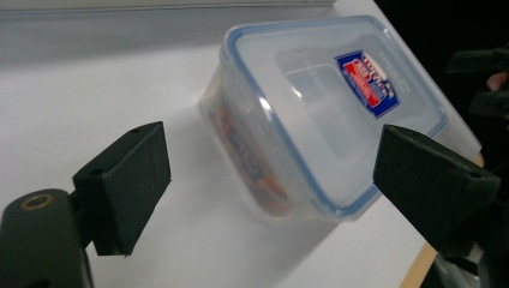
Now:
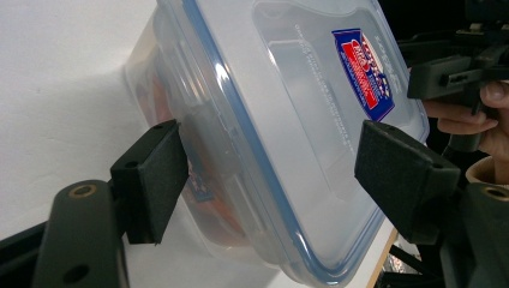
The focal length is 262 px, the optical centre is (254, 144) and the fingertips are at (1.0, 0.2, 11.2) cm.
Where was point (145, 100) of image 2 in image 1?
[215, 120]
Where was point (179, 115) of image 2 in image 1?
[237, 125]
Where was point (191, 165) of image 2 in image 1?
[248, 156]
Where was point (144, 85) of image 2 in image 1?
[214, 111]
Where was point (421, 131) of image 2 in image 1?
[437, 122]
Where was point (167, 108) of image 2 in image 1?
[229, 123]
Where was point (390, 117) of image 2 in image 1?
[395, 111]
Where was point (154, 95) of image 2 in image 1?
[221, 116]
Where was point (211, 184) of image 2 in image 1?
[261, 165]
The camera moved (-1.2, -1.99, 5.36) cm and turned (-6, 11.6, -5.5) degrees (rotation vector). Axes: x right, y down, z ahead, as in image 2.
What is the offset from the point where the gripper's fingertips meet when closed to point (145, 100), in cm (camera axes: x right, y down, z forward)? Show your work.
In image 1: (215, 120)
Lens distortion: small
With the camera's turn undone = (215, 120) rotated by (6, -11.6, 5.5) degrees = (161, 83)
Disparity in y = 83 - 100 = -17 px
Pixels from centre = 83 - 144 = -61 px
Depth = (focal length * move down - pixels from centre * move ahead) / disparity = (262 * (-1.99) - (-61) * 5.36) / (-17) = (-521.38 - (-326.96)) / (-17) = -194.42 / (-17) = 11.4 cm
Right of the camera = (x - centre x) * depth / focal length = (145 - 254) * 11.4 / 262 = -4.7 cm
Down from the camera = (y - centre y) * depth / focal length = (100 - 144) * 11.4 / 262 = -1.9 cm
From the fingertips = (right, down, depth) - fingertips = (-4.7, -1.9, 11.4) - (1.0, 0.2, 11.2) = (-5.7, -2.1, 0.2) cm
If I closed now, would that point be between the fingertips? no
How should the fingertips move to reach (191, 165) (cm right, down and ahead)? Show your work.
In image 1: (248, 156)
Lens distortion: small
With the camera's turn undone = (248, 156) rotated by (6, -11.6, 5.5) degrees = (194, 125)
Disparity in y = 125 - 165 = -40 px
Pixels from centre = 125 - 144 = -19 px
Depth = (focal length * move down - pixels from centre * move ahead) / disparity = (262 * (-1.99) - (-19) * 5.36) / (-40) = (-521.38 - (-101.84)) / (-40) = -419.54 / (-40) = 10.5 cm
Right of the camera = (x - centre x) * depth / focal length = (191 - 254) * 10.5 / 262 = -2.5 cm
Down from the camera = (y - centre y) * depth / focal length = (165 - 144) * 10.5 / 262 = 0.8 cm
From the fingertips = (right, down, depth) - fingertips = (-2.5, 0.8, 10.5) - (1.0, 0.2, 11.2) = (-3.5, 0.6, -0.7) cm
If I closed now, would that point be between the fingertips? maybe
